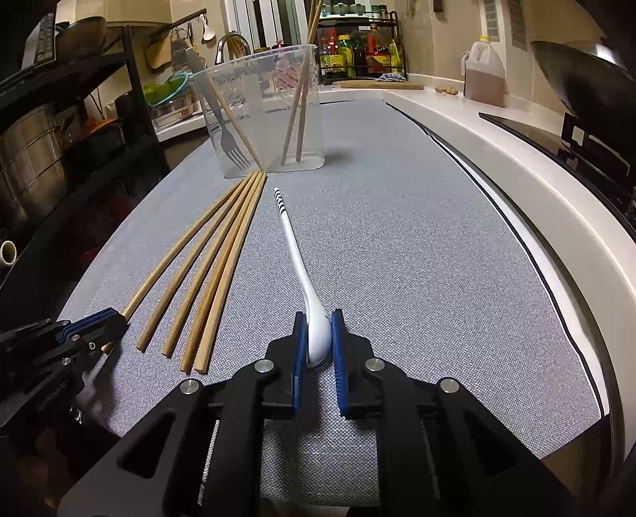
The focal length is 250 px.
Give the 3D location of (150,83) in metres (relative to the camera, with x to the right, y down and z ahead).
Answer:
(-0.906, -0.958, 0.811)

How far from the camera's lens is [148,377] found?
0.11m

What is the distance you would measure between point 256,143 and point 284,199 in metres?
0.10

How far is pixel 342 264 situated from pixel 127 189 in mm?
948

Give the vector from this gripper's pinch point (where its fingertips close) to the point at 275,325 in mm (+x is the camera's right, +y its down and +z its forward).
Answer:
(-25, 0, 4)

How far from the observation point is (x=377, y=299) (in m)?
0.14

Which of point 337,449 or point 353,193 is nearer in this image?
point 337,449

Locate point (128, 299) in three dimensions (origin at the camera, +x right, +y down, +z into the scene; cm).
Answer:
(-15.9, 3.3, 15.8)

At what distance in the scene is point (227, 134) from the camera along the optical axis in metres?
0.26

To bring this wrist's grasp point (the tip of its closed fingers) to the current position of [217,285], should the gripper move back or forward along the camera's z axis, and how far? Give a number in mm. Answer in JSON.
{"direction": "forward", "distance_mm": 30}

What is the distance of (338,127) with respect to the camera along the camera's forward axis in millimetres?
409

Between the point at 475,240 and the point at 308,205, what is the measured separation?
14.8 centimetres

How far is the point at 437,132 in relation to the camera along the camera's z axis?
30.6 cm

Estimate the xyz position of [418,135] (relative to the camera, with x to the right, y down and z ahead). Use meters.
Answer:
(0.166, -0.206, 0.340)

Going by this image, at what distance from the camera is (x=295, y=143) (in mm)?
266

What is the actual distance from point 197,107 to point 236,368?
57.88 inches

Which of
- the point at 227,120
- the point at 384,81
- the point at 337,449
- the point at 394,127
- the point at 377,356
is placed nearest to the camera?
the point at 337,449

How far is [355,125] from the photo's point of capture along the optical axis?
40.9cm

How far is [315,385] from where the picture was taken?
0.344 ft

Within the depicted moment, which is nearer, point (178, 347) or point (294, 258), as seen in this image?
point (178, 347)

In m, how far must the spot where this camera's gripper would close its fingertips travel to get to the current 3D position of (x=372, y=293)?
0.04

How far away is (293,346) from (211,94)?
28.9 cm

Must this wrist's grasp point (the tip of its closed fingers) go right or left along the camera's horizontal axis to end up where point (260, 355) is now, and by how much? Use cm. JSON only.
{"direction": "left", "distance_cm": 3.1}

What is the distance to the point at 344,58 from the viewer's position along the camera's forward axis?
2.668ft

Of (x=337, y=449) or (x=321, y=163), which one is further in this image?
(x=321, y=163)

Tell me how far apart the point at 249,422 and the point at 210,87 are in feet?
1.02

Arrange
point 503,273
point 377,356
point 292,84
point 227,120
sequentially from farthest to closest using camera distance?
point 227,120 → point 292,84 → point 503,273 → point 377,356
